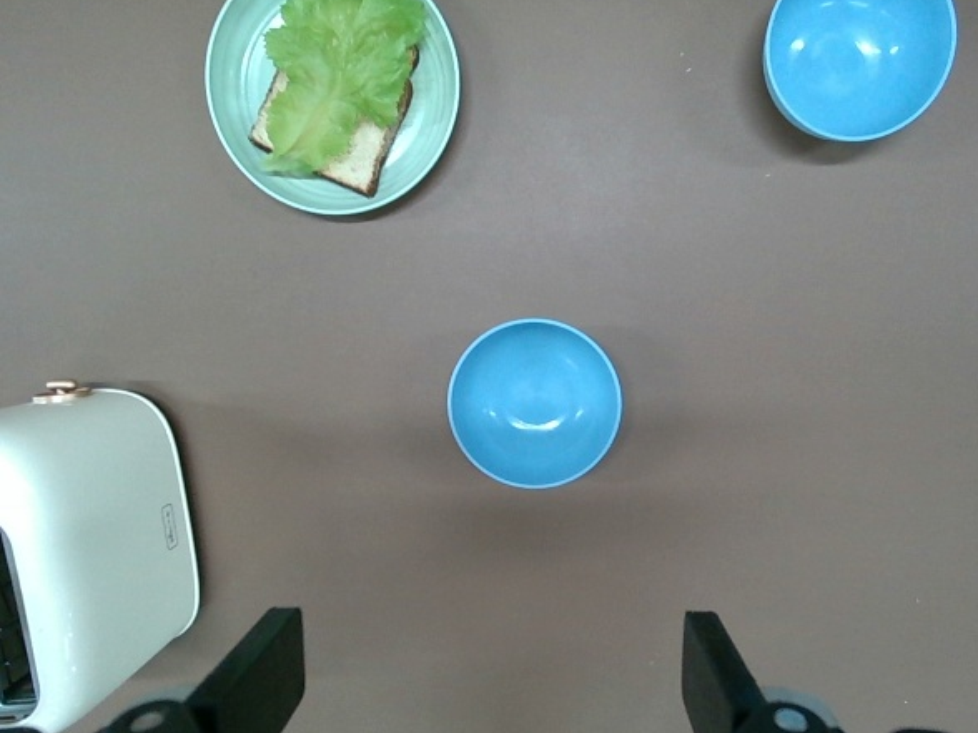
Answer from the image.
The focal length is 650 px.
Tool tip moves 60 cm along its heading. Still short of the white toaster near column 97, row 565 afterwards?
(A) No
(B) Yes
Answer:
A
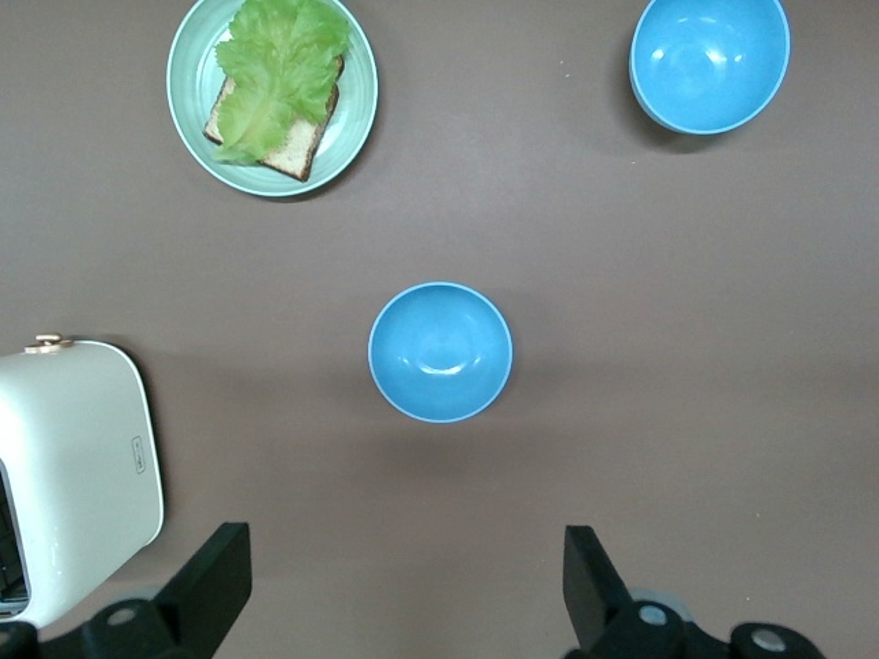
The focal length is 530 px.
Tool tip moves 10 cm along its heading. Still short of the white toaster near column 80, row 507 afterwards?
(A) No
(B) Yes
Answer:
B
